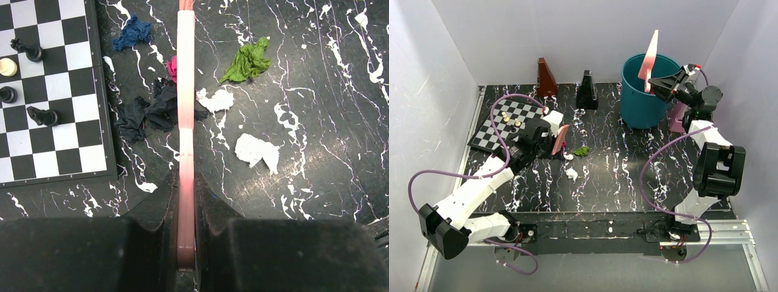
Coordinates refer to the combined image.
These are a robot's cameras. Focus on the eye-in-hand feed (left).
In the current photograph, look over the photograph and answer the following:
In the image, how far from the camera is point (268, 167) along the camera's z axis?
32.9cm

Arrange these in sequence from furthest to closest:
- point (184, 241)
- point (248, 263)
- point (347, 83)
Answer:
1. point (347, 83)
2. point (184, 241)
3. point (248, 263)

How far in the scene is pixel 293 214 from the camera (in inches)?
12.97

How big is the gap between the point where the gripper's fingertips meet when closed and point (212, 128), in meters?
0.194

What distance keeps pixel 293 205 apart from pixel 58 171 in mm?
335

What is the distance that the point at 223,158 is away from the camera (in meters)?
0.335

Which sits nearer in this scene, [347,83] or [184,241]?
[184,241]

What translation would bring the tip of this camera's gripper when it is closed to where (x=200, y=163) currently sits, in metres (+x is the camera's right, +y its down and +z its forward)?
(0.016, 0.004, 0.189)

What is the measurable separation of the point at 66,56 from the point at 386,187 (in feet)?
1.551

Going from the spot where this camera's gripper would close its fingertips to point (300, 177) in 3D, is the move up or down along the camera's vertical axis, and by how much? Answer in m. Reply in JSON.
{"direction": "down", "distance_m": 0.023}

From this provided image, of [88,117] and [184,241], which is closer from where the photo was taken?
[184,241]

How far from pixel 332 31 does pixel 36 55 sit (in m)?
0.402

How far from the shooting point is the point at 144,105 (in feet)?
1.102

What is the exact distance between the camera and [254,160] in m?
0.326

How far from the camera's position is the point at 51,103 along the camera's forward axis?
1.092 ft

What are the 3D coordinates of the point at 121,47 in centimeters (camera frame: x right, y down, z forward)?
(-9.6, -14.1, 33.2)

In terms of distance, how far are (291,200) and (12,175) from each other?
40.0cm

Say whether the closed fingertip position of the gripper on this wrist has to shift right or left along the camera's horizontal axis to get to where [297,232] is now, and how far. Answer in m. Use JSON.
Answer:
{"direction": "right", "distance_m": 0.017}

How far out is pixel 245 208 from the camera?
0.335 metres

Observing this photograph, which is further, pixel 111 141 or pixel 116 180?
pixel 116 180

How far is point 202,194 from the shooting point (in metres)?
0.100

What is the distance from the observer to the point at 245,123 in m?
0.330

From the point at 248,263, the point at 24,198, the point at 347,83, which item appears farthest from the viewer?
the point at 24,198

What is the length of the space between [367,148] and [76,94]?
0.404 metres

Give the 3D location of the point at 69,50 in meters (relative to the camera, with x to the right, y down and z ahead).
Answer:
(-0.167, -0.135, 0.328)

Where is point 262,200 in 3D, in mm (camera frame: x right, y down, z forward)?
(101, 72, 333)

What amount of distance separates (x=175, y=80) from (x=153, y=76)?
0.041 meters
